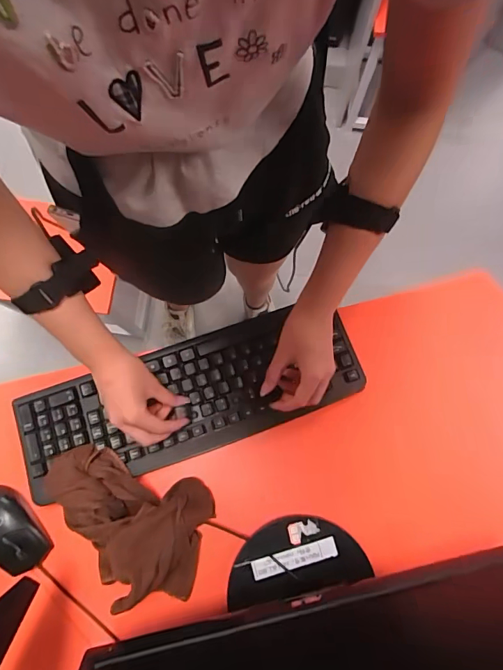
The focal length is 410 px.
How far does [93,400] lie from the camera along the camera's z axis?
0.535m

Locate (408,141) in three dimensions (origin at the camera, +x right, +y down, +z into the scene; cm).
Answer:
(13.0, -16.0, 34.1)

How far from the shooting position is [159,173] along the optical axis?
37.1 cm

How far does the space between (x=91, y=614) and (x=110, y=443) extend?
8.37 inches

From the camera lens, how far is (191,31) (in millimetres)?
231

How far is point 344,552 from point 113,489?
0.962ft

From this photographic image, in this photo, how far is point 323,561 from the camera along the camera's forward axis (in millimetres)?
510

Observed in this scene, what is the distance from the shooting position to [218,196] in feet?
1.277

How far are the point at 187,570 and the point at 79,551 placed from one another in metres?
0.144

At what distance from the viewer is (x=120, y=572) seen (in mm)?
423

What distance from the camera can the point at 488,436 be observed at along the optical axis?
638 millimetres

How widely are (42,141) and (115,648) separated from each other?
0.505 m

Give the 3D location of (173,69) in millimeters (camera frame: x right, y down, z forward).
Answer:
(-48, -163, 253)

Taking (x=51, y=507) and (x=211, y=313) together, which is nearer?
(x=51, y=507)

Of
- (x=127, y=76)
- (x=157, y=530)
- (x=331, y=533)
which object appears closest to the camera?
(x=127, y=76)

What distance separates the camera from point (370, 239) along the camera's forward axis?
1.316 ft

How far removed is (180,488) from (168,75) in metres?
0.438

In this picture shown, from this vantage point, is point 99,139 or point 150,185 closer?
point 99,139

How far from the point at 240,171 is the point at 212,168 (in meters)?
0.029

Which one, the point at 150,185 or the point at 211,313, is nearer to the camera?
the point at 150,185

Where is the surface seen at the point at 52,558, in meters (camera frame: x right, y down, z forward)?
(-0.249, 0.280, 0.516)

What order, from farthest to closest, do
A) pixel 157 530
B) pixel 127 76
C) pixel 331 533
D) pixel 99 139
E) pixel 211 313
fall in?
1. pixel 211 313
2. pixel 331 533
3. pixel 157 530
4. pixel 99 139
5. pixel 127 76

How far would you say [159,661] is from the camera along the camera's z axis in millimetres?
565
